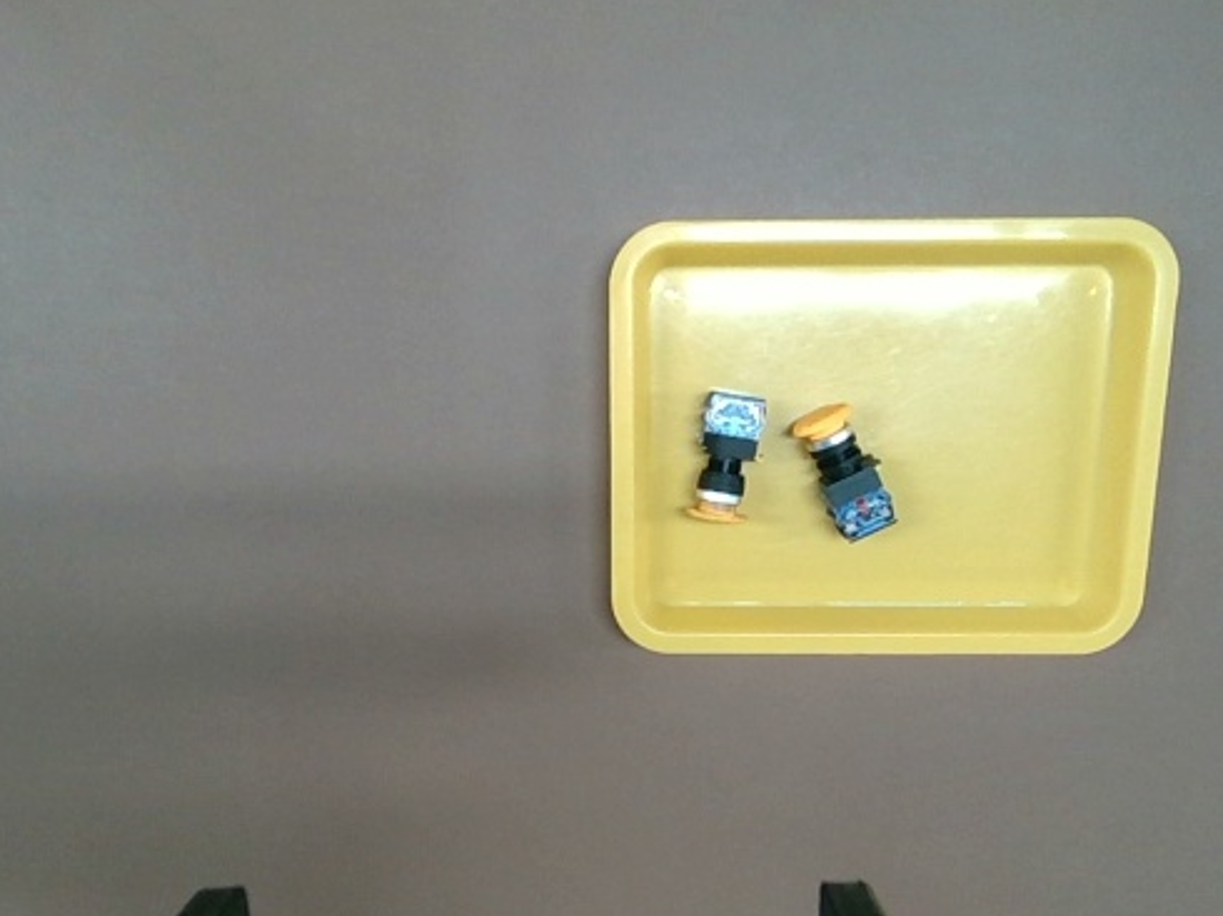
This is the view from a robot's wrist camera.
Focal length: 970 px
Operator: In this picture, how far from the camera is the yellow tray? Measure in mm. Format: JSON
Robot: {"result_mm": 601}
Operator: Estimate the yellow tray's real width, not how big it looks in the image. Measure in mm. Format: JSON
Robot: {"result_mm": 335}
